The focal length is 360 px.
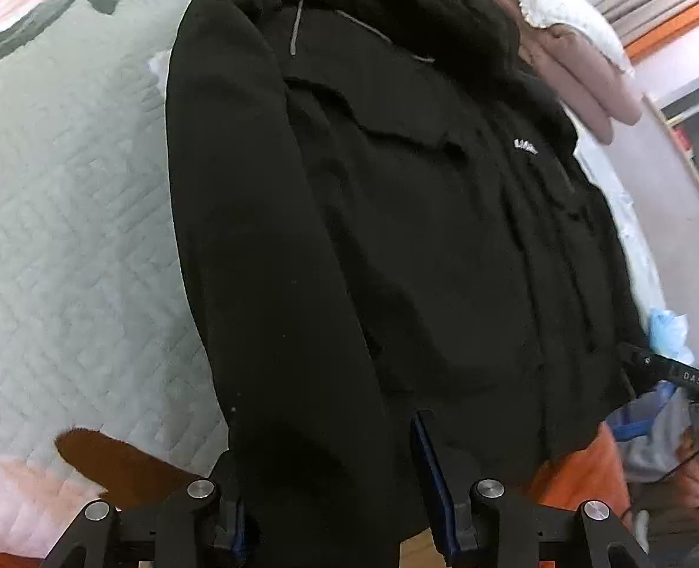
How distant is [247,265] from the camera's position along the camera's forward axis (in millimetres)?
94

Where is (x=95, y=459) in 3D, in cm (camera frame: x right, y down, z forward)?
(-9.1, 5.9, 9.4)

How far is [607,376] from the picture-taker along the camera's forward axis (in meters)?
0.269

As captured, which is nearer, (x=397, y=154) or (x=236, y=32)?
(x=236, y=32)

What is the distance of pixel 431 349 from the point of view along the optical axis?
0.523 ft

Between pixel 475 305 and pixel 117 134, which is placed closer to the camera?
pixel 117 134

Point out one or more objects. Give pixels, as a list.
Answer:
- quilted pale green cover (35, 252)

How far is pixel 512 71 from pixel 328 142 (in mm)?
311

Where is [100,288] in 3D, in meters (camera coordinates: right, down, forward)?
(-0.096, -0.001, 0.117)

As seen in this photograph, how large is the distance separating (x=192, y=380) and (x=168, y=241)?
0.190ft

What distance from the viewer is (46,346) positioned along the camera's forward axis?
3.88 inches

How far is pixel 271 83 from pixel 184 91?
33mm

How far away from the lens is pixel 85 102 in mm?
137

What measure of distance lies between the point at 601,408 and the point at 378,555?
28.6cm

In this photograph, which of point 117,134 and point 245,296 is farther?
point 117,134

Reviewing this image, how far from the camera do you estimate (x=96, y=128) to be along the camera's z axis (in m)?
0.136

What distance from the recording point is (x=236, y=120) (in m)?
0.108

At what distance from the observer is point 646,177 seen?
140.4 cm
